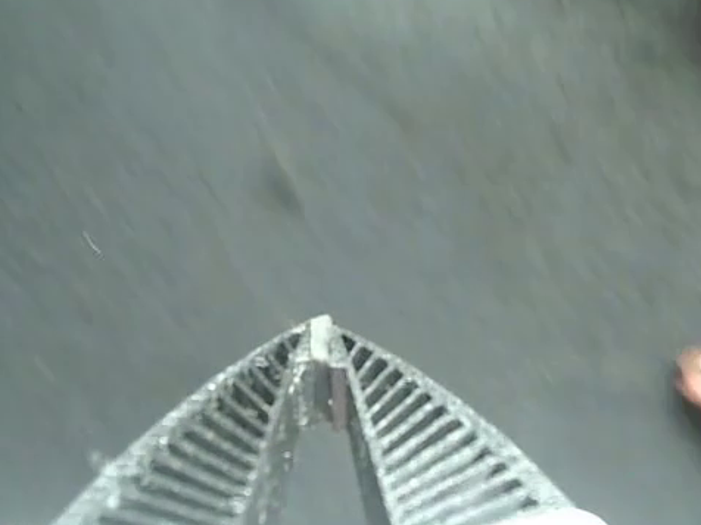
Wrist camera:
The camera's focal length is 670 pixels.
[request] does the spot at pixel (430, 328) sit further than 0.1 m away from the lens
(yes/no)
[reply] yes
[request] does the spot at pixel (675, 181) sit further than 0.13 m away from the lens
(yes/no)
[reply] yes
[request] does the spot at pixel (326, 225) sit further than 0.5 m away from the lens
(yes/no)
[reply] no
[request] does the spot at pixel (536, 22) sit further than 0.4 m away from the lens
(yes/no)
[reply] no
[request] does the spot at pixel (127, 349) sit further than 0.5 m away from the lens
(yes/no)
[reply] no
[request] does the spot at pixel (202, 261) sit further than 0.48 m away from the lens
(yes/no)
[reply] no
